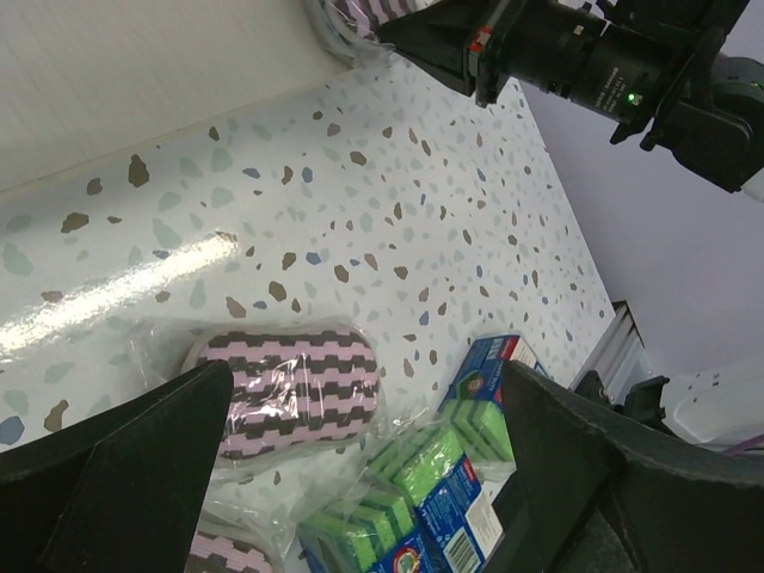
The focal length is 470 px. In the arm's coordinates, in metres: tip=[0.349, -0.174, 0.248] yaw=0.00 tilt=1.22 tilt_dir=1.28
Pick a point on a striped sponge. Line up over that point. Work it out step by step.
Striped sponge: pixel (479, 423)
Going straight down, the gripper lands at: (168, 395)
Offset right in the picture ≈ 0.273 m
Offset up in the picture ≈ -0.019 m
Picture right, in the arm's axes = (cos(yaw), sin(yaw)) = (cos(0.00), sin(0.00)) = (1.000, 0.000)
Picture up, in the arm's axes = (-sin(yaw), cos(yaw)) = (0.000, 1.000)
Move = offset right × picture right + offset up × picture up = 0.273 × (1.000, 0.000) + (-0.019) × (0.000, 1.000) = (0.273, -0.019) m
Target = tip + move = (0.349, -0.174) + (0.273, -0.019) = (0.622, -0.193) m
Length of the move = √(0.273² + (-0.019)²) = 0.274 m
Already lined up (within 0.02 m)? 0.274 ≥ 0.02, so no
